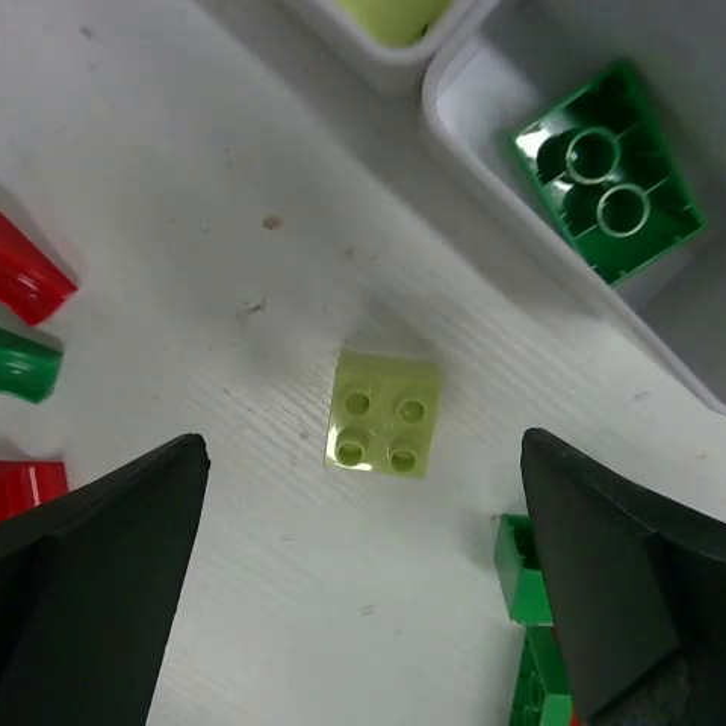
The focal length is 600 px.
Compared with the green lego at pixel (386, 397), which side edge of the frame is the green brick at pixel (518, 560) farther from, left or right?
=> left
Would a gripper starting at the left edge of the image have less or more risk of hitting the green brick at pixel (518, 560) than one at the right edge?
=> less
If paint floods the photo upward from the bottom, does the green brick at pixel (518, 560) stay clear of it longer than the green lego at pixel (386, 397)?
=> no
